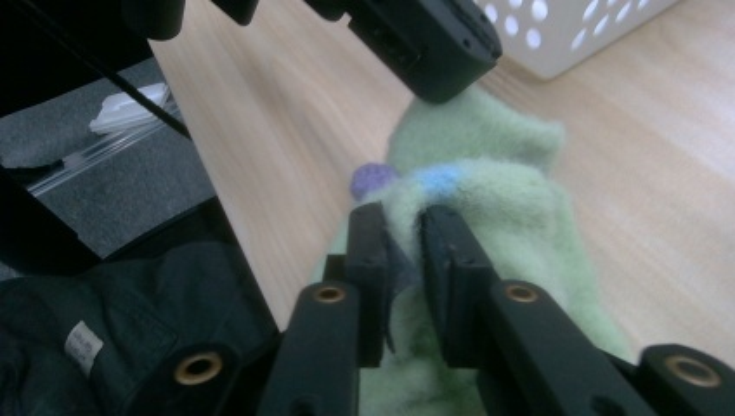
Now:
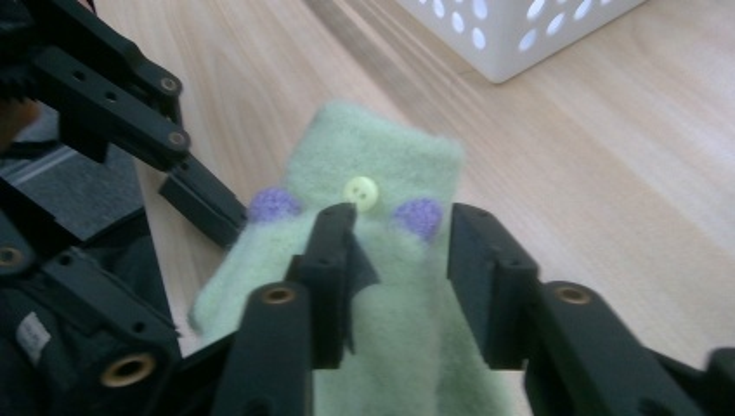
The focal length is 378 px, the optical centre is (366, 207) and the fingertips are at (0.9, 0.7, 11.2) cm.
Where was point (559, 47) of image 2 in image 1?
[600, 47]
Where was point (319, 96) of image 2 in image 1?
[379, 95]
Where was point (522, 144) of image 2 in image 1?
[579, 131]
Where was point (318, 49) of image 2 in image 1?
[371, 54]
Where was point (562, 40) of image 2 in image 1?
[604, 40]
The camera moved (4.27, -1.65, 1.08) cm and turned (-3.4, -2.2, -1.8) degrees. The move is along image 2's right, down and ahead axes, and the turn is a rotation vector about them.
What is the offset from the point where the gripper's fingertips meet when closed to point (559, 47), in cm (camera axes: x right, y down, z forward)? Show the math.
In image 1: (600, 47)
Lens distortion: small
Without the rotation = (600, 47) rotated by (3.4, 2.2, 1.8) degrees = (633, 23)
Shift in x = 633 - 559 = 74 px
Pixels from centre = 633 - 366 = 267 px
Depth = (focal length * move right - pixels from centre * move ahead) / shift = (378 * 4.27 - 267 * 1.08) / 74 = (1614.06 - 288.36) / 74 = 1325.7 / 74 = 17.9 cm
Right of the camera = (x - centre x) * depth / focal length = (559 - 366) * 17.9 / 378 = 9.1 cm
Down from the camera = (y - centre y) * depth / focal length = (47 - 207) * 17.9 / 378 = -7.6 cm
From the fingertips = (right, down, depth) - fingertips = (9.1, -7.6, 17.9) - (0.9, 0.7, 11.2) = (8.2, -8.3, 6.7) cm
Between the fingers? no
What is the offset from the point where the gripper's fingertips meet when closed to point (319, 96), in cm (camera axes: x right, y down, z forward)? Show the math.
In image 1: (379, 95)
Lens distortion: small
Without the rotation = (379, 95) rotated by (3.4, 2.2, 1.8) degrees = (398, 71)
Shift in x = 398 - 319 = 79 px
Pixels from centre = 398 - 366 = 32 px
Depth = (focal length * move right - pixels from centre * move ahead) / shift = (378 * 4.27 - 32 * 1.08) / 79 = (1614.06 - 34.56) / 79 = 1579.5 / 79 = 20.0 cm
Right of the camera = (x - centre x) * depth / focal length = (319 - 366) * 20.0 / 378 = -2.5 cm
Down from the camera = (y - centre y) * depth / focal length = (96 - 207) * 20.0 / 378 = -5.9 cm
From the fingertips = (right, down, depth) - fingertips = (-2.5, -5.9, 20.0) - (0.9, 0.7, 11.2) = (-3.4, -6.6, 8.8) cm
Between the fingers? no
